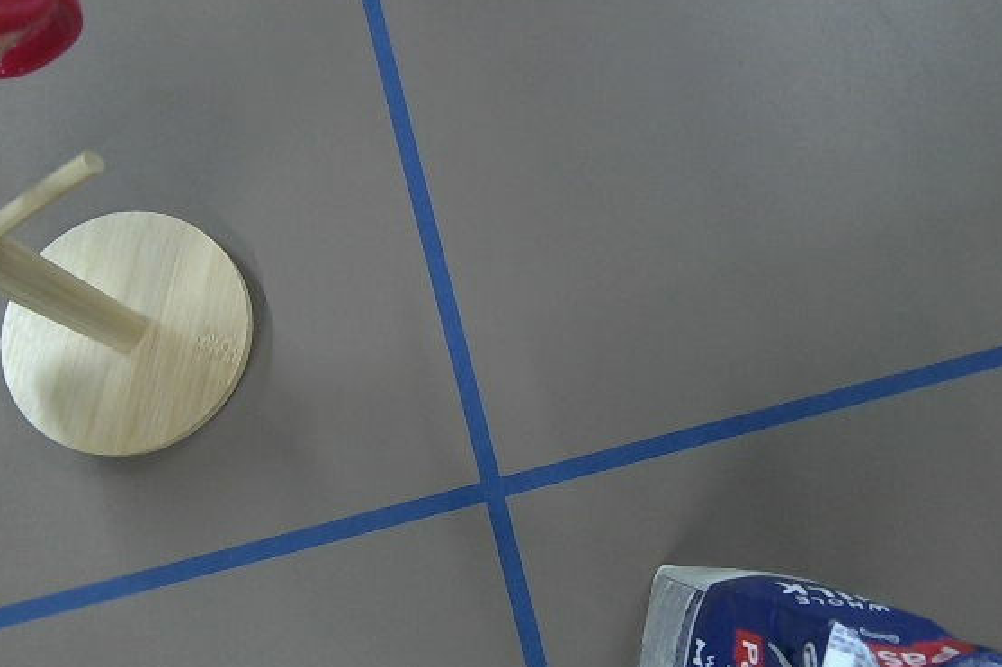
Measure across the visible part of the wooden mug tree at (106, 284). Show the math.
Real size: about 11.6 cm
Opposite edges: (0, 348), (198, 230)
Apparent size = sqrt((198 - 0)^2 + (348 - 230)^2) = 230 px
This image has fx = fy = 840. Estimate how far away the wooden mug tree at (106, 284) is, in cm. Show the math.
Depth = focal length * real size / apparent size = 840 * 11.6 / 230 = 42.4 cm
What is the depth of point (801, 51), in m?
0.467
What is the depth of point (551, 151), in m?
0.457
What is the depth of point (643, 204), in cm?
45.0
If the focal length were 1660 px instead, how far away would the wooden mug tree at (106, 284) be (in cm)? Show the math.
Depth = focal length * real size / apparent size = 1660 * 11.6 / 230 = 83.7 cm
